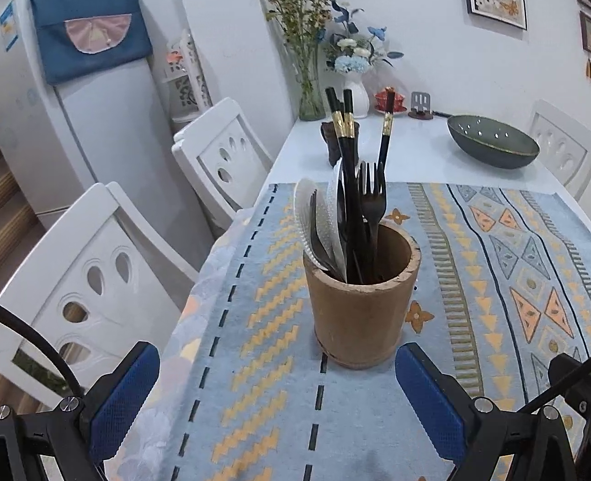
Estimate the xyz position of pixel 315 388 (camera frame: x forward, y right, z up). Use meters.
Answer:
(0.266, 0.022, -0.151)

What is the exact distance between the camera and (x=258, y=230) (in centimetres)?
49.8

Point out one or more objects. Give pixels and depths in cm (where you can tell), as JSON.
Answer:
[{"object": "bare table", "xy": [416, 149]}, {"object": "holder", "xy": [362, 296], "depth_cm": 19.9}, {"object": "cloth", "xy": [233, 369], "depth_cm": 29.5}]

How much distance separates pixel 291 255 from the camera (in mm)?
434

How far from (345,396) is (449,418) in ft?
0.706

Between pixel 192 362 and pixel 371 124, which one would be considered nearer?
pixel 192 362

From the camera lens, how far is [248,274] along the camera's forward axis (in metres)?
0.413

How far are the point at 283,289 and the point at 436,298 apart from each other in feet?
0.677

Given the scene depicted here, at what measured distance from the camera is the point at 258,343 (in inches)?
12.62

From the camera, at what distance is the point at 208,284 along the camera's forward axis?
1.372 ft

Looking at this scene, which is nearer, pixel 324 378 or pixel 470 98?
pixel 324 378

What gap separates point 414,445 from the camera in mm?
195

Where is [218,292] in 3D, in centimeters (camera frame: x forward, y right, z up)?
(40.2, -11.2, -7.5)

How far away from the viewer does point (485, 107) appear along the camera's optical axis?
0.763m

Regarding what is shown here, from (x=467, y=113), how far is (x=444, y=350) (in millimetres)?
892

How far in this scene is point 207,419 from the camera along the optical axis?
0.246 m

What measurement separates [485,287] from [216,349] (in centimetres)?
36.6

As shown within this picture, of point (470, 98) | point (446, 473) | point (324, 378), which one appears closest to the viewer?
point (446, 473)
